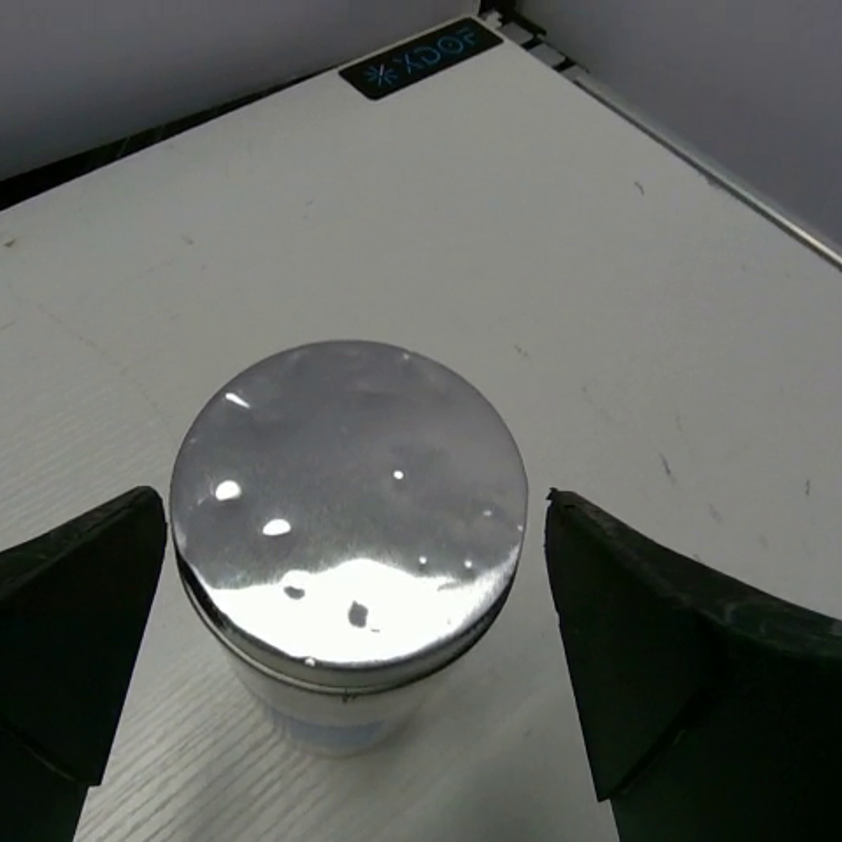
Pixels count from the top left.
**Question:** Distance between end-effector fingertips and the silver-lidded bottle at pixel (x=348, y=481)?
A) 0.07 metres
B) 0.04 metres
C) 0.02 metres
**Answer:** B)

